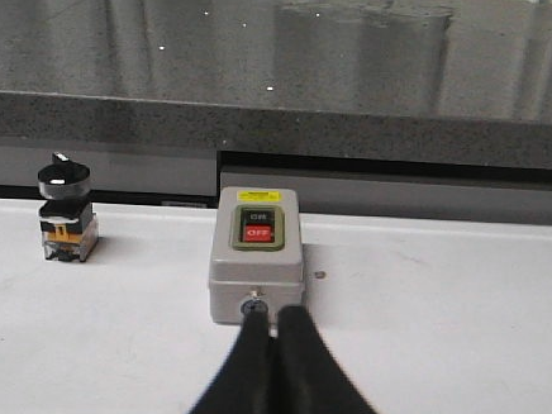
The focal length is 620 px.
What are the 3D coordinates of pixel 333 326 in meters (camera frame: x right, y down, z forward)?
(0.037, 0.077, 0.405)

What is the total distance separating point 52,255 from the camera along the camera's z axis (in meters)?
0.448

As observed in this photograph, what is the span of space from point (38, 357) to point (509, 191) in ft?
1.256

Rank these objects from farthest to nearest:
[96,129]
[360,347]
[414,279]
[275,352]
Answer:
[96,129], [414,279], [360,347], [275,352]

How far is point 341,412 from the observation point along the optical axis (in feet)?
0.259

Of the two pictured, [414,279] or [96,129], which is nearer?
[414,279]

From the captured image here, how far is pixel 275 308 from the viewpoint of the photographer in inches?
15.41

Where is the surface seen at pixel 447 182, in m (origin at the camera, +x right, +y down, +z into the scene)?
(0.144, -0.020, 0.523)

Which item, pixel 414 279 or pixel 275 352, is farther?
pixel 414 279

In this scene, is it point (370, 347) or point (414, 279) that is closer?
point (370, 347)

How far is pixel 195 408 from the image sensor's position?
8.0cm

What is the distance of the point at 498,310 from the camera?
42.8 centimetres

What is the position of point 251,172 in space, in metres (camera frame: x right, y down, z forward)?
(-0.021, -0.029, 0.523)

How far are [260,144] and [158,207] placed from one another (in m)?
0.105

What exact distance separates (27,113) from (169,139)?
0.111m

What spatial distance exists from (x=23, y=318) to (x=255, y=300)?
0.146 m

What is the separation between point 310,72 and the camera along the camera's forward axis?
1.897 ft

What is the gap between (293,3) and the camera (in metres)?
0.890

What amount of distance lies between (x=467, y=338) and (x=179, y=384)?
0.183 m

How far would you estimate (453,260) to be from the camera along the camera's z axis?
0.481 metres

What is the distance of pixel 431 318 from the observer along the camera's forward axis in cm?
41.7

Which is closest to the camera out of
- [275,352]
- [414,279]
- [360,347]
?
[275,352]

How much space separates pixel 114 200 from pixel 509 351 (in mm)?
333
